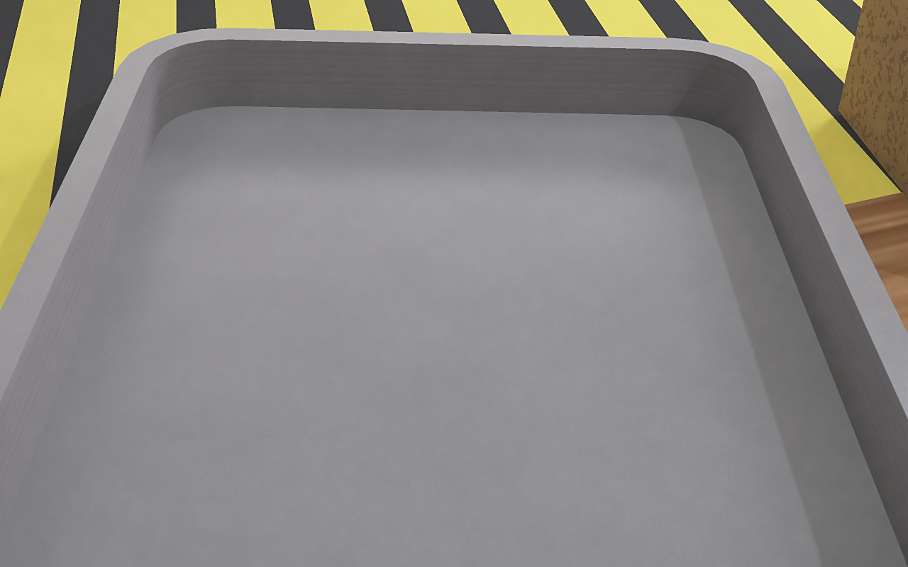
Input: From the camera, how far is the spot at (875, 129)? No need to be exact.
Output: about 34 centimeters
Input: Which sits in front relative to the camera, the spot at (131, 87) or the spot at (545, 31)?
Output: the spot at (131, 87)
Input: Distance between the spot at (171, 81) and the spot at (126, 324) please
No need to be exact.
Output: about 9 centimeters
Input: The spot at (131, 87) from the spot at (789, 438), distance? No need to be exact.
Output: about 18 centimeters
